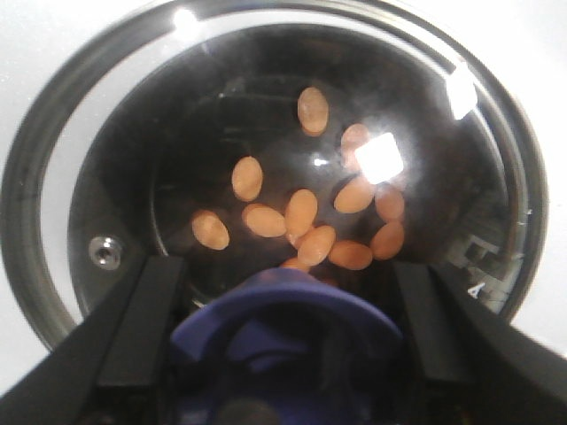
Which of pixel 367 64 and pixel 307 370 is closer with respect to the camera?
pixel 307 370

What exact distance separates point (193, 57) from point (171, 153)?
5.2cm

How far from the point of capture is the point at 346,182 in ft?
0.821

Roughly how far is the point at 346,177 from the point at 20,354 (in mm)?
218

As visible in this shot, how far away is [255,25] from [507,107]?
0.427 ft

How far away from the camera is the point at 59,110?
21.7 centimetres

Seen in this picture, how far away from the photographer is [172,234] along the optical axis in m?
0.247

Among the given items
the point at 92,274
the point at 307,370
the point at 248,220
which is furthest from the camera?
the point at 248,220

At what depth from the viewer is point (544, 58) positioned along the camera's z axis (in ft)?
0.827

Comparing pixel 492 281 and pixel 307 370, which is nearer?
pixel 307 370

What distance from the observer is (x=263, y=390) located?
3.90 inches

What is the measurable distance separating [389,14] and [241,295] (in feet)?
0.577

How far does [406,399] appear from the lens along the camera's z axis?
0.280 feet

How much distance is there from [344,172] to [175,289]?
0.546ft

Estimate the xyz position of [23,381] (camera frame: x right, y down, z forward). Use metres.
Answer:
(-0.041, 0.030, 0.069)

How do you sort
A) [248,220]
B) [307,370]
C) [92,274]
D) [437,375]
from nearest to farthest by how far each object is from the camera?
1. [437,375]
2. [307,370]
3. [92,274]
4. [248,220]

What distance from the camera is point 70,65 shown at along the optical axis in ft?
0.735

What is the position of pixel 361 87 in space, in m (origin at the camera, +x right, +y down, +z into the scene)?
(0.042, -0.058, 0.238)

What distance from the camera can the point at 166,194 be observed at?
0.243m

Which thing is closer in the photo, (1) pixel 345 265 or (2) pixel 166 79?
(2) pixel 166 79

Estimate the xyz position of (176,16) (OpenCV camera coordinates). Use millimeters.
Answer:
(-54, -89, 220)

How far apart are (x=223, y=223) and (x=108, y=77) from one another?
0.321ft

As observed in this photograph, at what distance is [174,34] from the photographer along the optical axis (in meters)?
0.219
